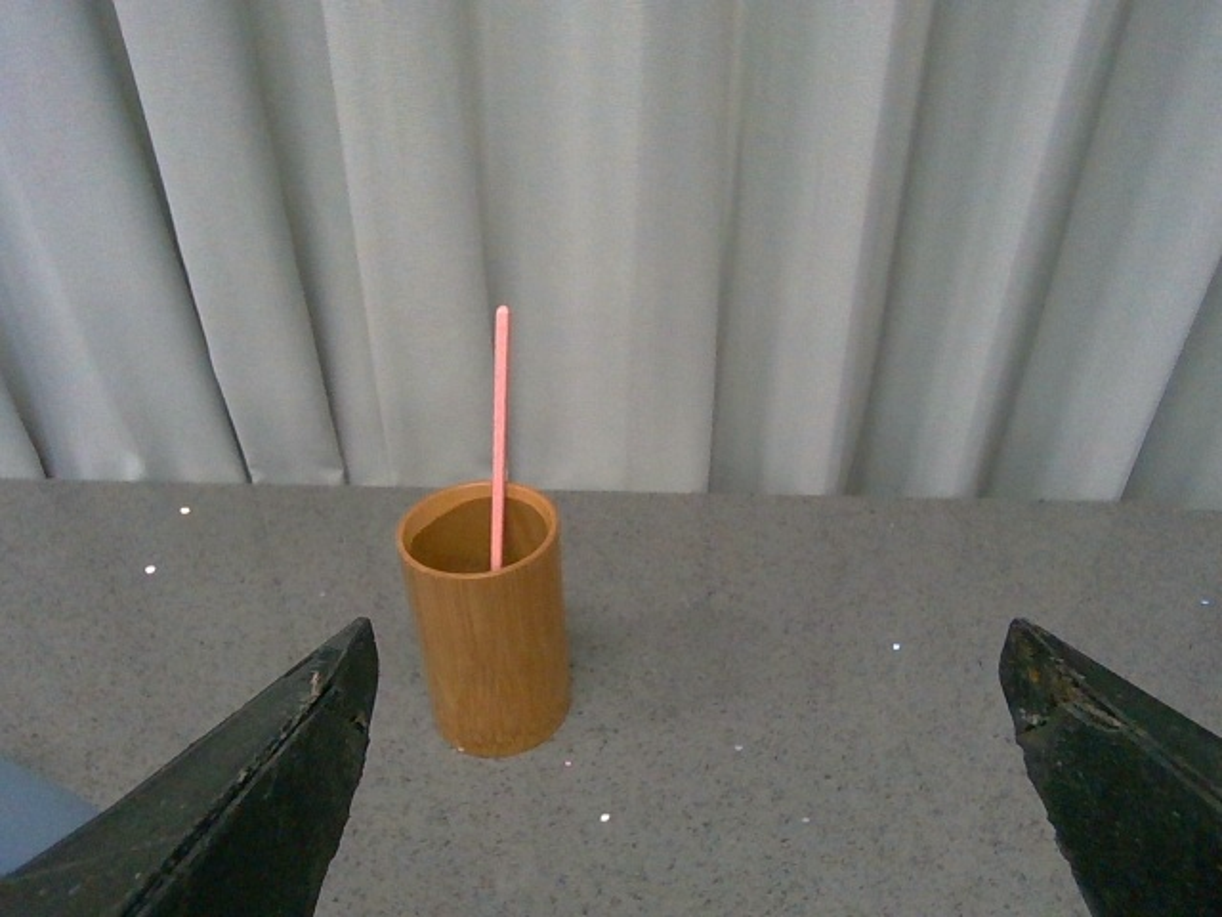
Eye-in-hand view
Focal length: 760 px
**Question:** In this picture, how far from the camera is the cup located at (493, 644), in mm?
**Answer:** 373 mm

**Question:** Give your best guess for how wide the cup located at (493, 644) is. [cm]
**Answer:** 7.3 cm

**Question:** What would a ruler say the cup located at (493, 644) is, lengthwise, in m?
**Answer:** 0.150 m

